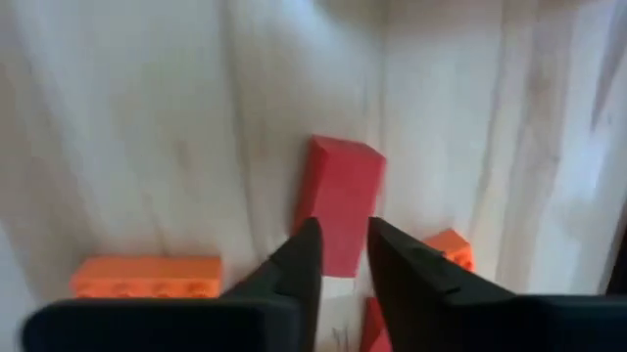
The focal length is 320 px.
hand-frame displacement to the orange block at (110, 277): 10 cm to the left, 3 cm down and 2 cm forward.
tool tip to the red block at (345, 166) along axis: 3 cm.
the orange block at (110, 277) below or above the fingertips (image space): Below.
